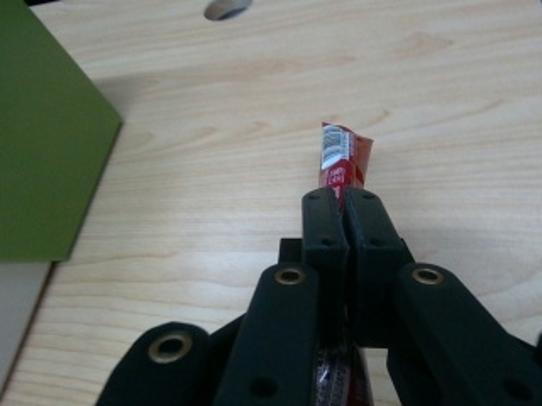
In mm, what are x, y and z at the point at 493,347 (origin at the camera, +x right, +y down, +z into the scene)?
(33, 21, 51)

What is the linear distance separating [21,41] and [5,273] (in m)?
0.128

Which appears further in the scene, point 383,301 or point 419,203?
point 419,203

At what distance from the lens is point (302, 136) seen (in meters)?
0.233

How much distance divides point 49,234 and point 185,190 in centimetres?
7.8

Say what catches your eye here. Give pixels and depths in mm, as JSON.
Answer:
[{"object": "green lid", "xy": [9, 127], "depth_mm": 203}]

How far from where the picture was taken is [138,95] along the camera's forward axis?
31.2 cm

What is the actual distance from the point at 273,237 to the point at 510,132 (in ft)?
0.461

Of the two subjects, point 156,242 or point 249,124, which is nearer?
point 156,242

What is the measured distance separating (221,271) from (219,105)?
133 mm

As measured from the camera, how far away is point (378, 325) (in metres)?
0.080

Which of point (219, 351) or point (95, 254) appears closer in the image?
point (219, 351)

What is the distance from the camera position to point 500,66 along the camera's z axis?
0.709 ft

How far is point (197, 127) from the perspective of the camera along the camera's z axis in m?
0.268

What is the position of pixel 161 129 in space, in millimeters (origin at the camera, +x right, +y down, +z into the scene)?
(-80, -54, 278)

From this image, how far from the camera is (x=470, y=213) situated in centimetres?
17.2

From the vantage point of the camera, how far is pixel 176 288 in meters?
0.199

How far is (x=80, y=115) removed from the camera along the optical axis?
25.1 centimetres
